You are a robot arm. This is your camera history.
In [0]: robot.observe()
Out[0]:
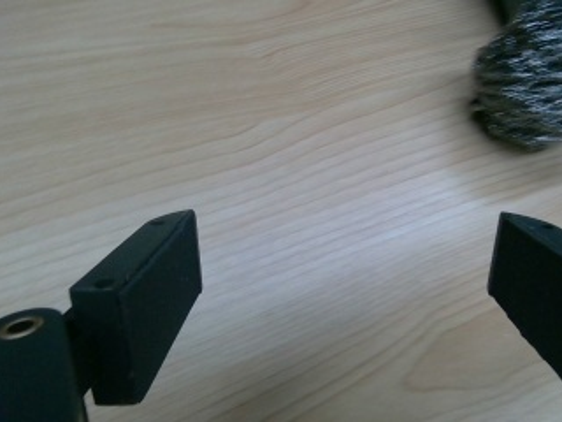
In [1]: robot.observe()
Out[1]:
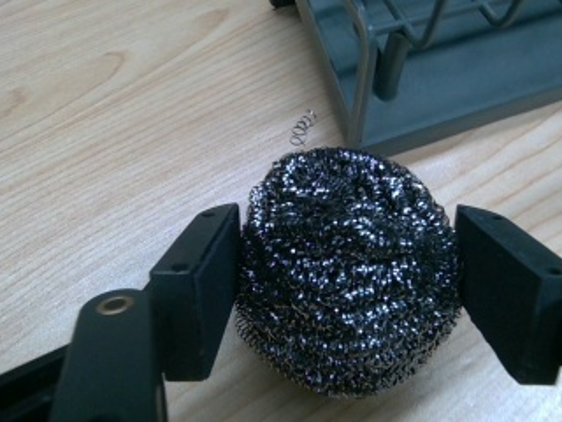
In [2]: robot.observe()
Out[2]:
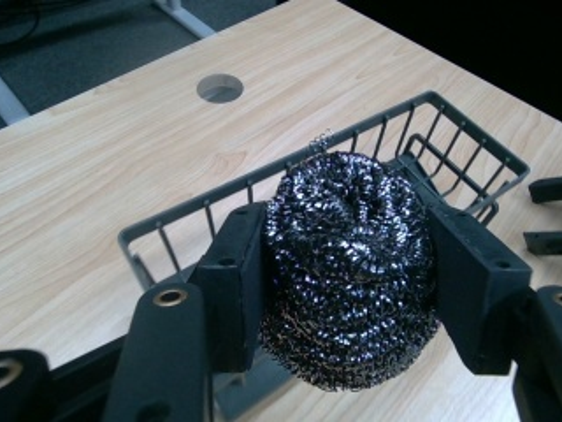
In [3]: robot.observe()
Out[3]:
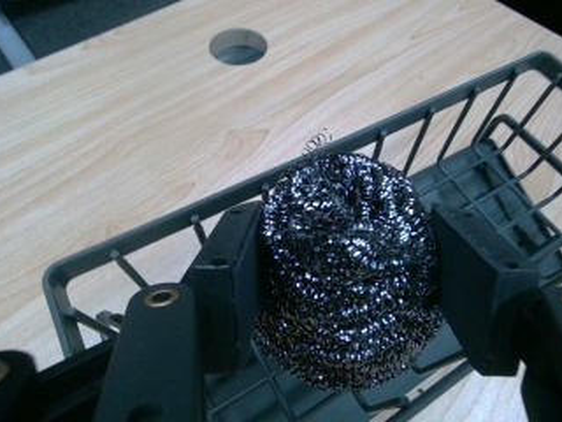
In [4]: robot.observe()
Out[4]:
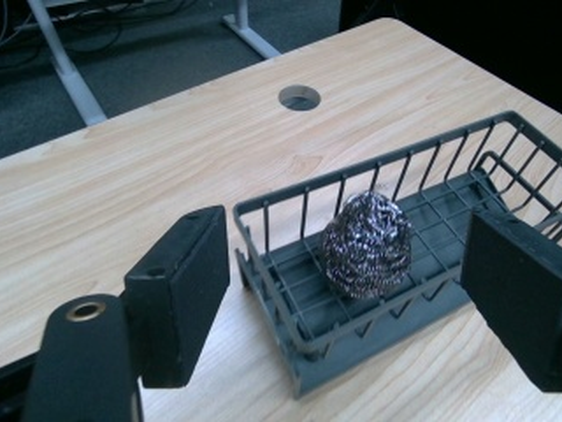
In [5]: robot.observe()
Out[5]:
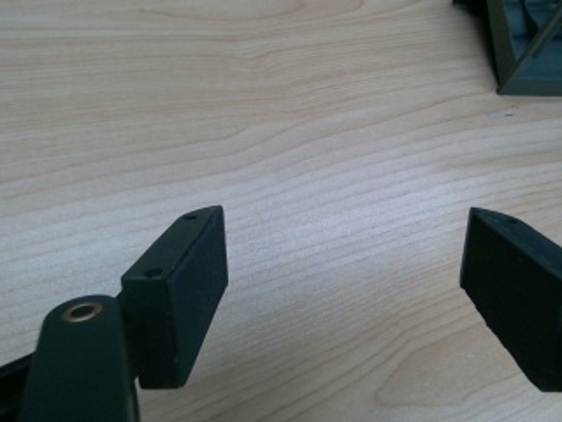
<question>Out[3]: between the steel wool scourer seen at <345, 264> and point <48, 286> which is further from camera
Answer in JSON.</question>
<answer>{"result": "point <48, 286>"}</answer>
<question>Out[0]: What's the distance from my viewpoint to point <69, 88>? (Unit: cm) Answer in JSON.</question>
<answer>{"result_cm": 19.9}</answer>
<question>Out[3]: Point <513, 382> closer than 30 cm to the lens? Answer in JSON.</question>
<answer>{"result": true}</answer>
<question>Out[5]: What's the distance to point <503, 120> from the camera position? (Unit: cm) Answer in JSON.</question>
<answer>{"result_cm": 21.3}</answer>
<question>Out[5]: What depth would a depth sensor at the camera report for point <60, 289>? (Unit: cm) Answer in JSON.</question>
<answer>{"result_cm": 14.2}</answer>
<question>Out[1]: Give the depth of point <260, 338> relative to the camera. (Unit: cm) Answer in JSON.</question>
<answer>{"result_cm": 8.2}</answer>
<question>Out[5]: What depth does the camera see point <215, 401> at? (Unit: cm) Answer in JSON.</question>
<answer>{"result_cm": 13.1}</answer>
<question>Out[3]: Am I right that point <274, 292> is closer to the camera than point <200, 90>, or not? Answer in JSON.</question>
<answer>{"result": true}</answer>
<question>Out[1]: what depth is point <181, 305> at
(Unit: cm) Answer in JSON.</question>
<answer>{"result_cm": 6.8}</answer>
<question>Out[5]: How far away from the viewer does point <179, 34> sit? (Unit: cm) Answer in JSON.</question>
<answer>{"result_cm": 21.2}</answer>
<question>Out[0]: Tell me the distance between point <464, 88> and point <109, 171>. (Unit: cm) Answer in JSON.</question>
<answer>{"result_cm": 18.6}</answer>
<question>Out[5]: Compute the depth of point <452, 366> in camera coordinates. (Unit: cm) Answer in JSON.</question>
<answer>{"result_cm": 14.4}</answer>
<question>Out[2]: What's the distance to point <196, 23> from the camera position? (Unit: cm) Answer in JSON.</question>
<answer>{"result_cm": 156.1}</answer>
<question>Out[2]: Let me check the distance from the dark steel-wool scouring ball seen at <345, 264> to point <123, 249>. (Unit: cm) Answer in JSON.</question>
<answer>{"result_cm": 13.7}</answer>
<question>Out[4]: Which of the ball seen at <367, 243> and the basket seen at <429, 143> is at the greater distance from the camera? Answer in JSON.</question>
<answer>{"result": "basket"}</answer>
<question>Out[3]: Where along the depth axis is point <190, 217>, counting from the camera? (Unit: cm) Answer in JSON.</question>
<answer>{"result_cm": 11.7}</answer>
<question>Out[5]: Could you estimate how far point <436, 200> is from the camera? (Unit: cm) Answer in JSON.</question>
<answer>{"result_cm": 18.0}</answer>
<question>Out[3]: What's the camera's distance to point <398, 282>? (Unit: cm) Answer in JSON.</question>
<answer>{"result_cm": 8.6}</answer>
